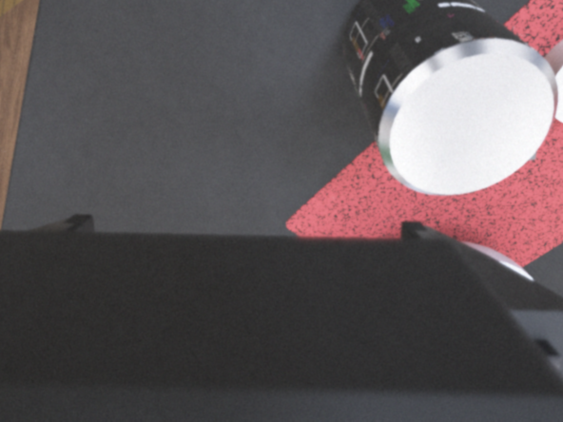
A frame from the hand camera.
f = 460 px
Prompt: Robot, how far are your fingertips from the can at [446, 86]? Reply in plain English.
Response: The can at [446, 86] is 93 millimetres away.

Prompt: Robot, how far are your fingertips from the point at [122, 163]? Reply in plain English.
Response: The point at [122, 163] is 198 millimetres away.

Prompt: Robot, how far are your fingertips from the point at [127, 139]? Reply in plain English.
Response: The point at [127, 139] is 187 millimetres away.

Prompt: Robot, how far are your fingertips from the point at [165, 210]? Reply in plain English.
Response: The point at [165, 210] is 211 millimetres away.

